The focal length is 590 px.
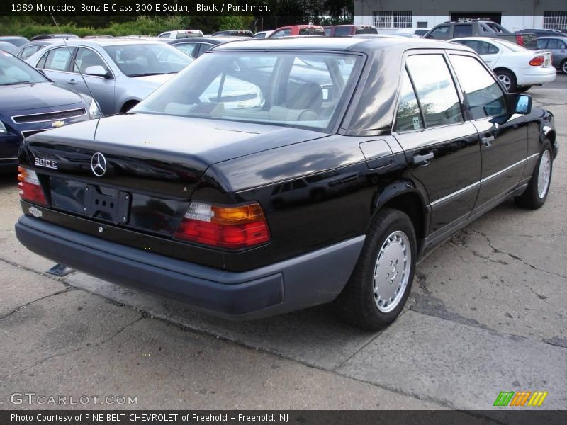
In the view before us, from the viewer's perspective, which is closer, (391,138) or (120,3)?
(391,138)

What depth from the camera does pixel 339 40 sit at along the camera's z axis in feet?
12.5

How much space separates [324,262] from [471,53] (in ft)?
8.50

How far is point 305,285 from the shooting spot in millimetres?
2850

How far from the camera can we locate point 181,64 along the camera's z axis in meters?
9.59

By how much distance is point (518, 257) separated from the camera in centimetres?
472

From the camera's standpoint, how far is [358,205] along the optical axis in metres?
3.07

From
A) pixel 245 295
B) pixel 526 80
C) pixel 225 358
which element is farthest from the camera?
pixel 526 80

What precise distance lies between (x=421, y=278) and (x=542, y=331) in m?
0.97

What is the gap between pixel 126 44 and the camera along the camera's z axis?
9.49 metres

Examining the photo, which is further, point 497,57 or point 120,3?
point 120,3

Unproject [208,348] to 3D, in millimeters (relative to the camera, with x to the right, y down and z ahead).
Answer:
(-425, 765, 3330)

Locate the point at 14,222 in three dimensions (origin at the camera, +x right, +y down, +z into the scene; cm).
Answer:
(-253, 10, 556)

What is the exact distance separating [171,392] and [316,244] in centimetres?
102

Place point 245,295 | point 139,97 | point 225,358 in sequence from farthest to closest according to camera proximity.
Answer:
1. point 139,97
2. point 225,358
3. point 245,295

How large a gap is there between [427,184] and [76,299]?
7.90ft

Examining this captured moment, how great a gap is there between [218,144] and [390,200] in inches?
44.4

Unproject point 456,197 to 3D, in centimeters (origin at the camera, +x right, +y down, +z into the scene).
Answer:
(118, -10, 404)

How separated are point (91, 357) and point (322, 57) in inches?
86.0

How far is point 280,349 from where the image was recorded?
3.33 meters

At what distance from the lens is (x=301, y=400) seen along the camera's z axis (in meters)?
2.84

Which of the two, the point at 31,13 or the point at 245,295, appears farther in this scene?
the point at 31,13

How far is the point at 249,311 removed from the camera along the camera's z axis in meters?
2.66
